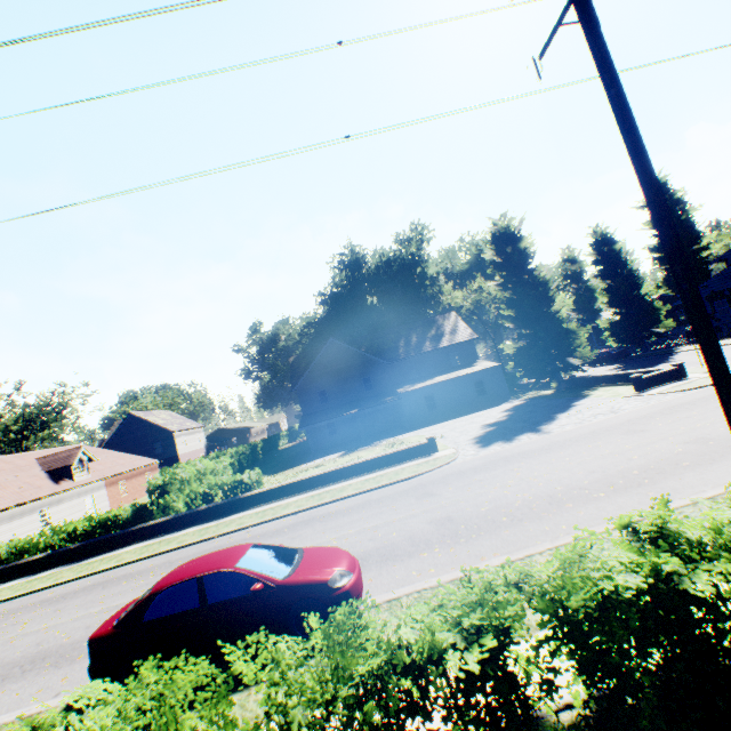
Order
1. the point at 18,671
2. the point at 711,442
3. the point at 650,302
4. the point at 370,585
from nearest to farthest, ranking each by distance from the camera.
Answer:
1. the point at 370,585
2. the point at 18,671
3. the point at 711,442
4. the point at 650,302

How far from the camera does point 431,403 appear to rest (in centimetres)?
3503

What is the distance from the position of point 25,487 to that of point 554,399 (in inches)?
1665

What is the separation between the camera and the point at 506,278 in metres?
31.7

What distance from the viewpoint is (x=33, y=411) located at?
170 feet

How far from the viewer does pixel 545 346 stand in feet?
98.6

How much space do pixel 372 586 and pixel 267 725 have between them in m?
5.35

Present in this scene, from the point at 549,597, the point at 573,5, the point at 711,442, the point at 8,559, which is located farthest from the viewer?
the point at 8,559

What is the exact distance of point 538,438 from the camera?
54.0ft

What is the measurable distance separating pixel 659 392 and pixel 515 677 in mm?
20292

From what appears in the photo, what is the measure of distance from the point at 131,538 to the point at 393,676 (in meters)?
20.7

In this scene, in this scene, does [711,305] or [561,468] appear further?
[711,305]

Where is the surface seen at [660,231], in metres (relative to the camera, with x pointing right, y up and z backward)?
(4.34, 1.97, -5.38)

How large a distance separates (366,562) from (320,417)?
27.1m

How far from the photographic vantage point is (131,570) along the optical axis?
14.2m

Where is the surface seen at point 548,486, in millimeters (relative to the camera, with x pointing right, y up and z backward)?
(5298, -3482, -10562)

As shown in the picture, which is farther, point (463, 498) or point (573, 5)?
point (463, 498)

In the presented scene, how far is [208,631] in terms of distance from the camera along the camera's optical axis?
250 inches

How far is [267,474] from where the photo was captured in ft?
101

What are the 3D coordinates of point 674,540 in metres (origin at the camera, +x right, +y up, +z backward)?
(2.95, -1.67, -3.49)

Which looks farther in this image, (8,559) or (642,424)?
(8,559)

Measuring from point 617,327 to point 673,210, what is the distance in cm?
3318

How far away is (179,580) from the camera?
6738mm
